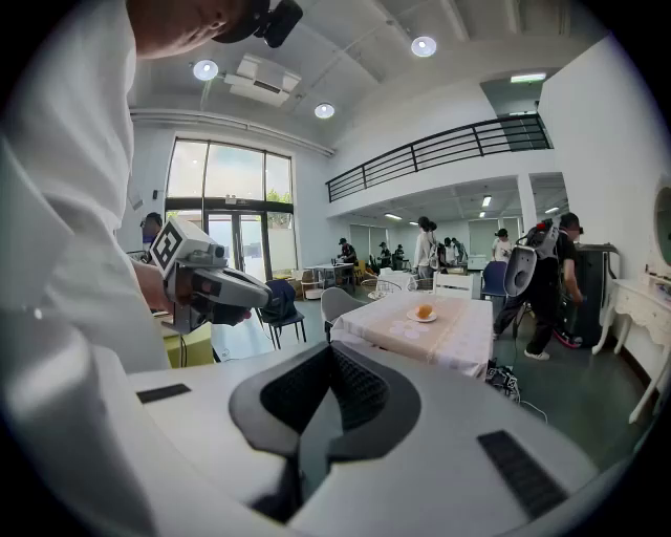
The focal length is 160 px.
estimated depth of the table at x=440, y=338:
537 mm
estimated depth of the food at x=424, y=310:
710 mm
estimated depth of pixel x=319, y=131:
4801 mm
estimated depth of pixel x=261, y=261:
4280 mm
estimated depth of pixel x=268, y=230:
4416 mm
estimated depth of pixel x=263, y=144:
3815 mm
